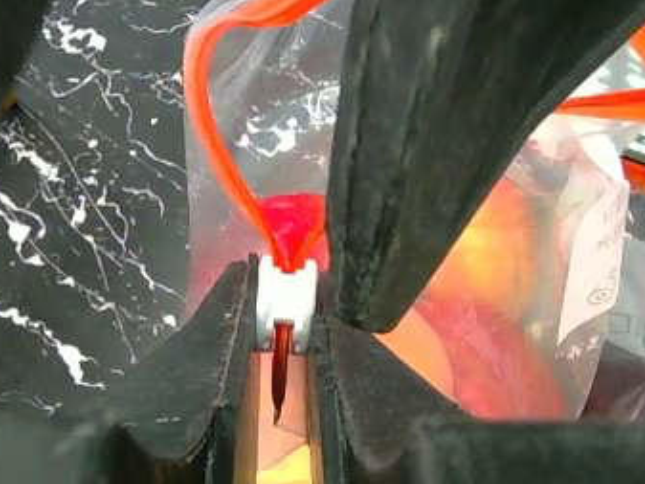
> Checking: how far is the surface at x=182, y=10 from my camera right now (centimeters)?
Depth: 54.7cm.
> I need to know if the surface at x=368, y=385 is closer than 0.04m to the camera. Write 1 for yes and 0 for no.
0
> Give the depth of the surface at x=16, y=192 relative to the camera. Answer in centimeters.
The surface at x=16, y=192 sits about 52.7cm away.
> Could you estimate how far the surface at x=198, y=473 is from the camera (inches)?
2.5in.
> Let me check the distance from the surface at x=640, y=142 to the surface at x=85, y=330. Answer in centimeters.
About 33.6cm apart.
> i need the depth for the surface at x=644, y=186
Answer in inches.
About 14.2in.
